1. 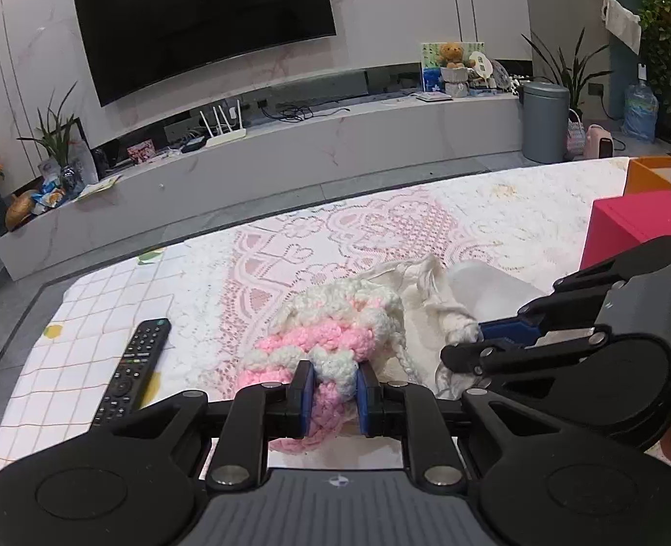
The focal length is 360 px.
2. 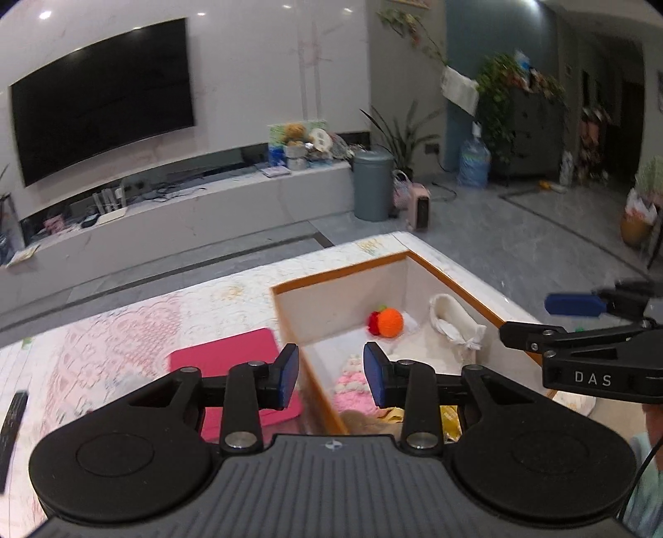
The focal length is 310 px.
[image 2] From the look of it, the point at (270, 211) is 1.74 metres from the camera.
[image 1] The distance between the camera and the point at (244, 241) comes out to 0.48 metres.
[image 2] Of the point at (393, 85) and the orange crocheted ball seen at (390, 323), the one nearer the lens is the orange crocheted ball seen at (390, 323).
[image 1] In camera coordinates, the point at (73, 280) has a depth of 1.40 metres.
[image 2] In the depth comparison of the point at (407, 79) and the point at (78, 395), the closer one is the point at (78, 395).
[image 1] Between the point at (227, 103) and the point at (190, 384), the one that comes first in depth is the point at (190, 384).
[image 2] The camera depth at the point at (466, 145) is 2.29 metres.
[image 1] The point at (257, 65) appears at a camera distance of 1.51 metres.
